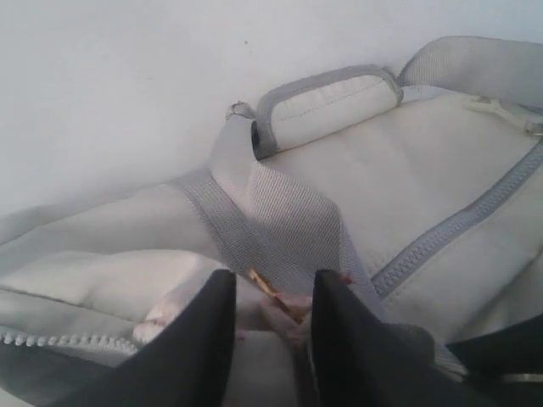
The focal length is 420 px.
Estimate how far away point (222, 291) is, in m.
0.099
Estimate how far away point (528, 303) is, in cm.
19.7
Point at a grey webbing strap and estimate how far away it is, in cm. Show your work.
Position in the image: (501, 69)
Edges: (470, 93), (478, 38)
Size in the image = sqrt((478 - 470)^2 + (93 - 38)^2) = 56 px
Physical size ≈ 3.5 cm
Depth = focal length * physical size / size in the image = 420 * 3.5 / 56 = 26.2 cm
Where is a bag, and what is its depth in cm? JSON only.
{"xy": [433, 180], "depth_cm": 24.1}
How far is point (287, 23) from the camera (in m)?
0.296
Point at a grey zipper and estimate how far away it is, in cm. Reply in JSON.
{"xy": [433, 241], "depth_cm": 21.0}
